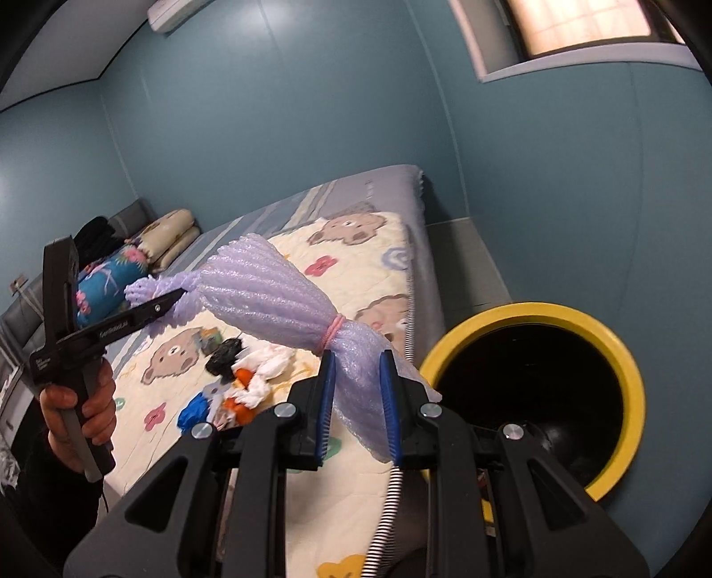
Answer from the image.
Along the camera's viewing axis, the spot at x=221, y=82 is 131.7 cm out.
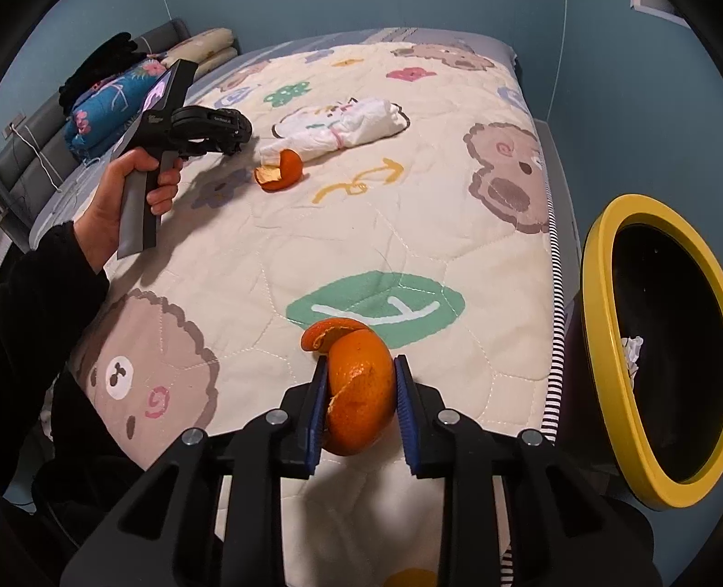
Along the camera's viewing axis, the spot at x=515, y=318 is 14.7 cm out.
